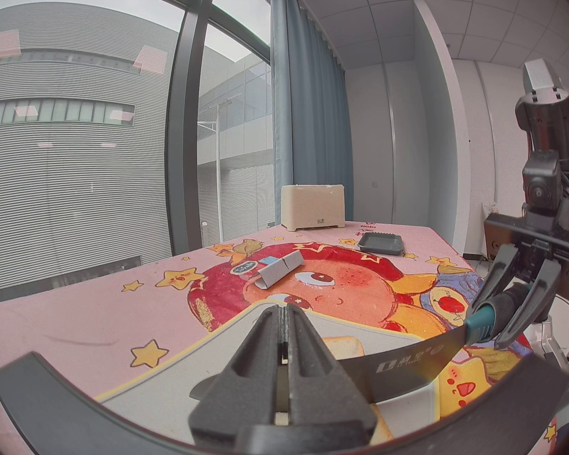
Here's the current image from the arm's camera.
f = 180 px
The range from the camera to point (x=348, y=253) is 0.40 m.
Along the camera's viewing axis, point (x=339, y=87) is 2.10 m out.
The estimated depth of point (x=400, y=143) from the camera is 2.27 m.
